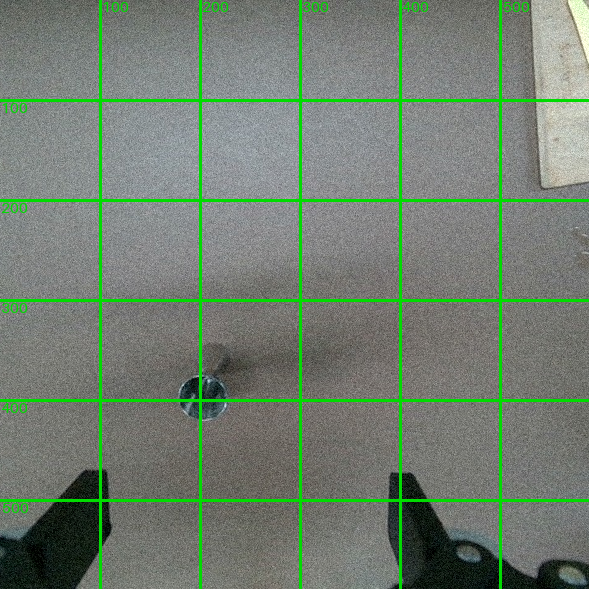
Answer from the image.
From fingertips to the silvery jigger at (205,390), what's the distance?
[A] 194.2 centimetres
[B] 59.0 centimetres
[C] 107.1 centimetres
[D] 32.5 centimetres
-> D
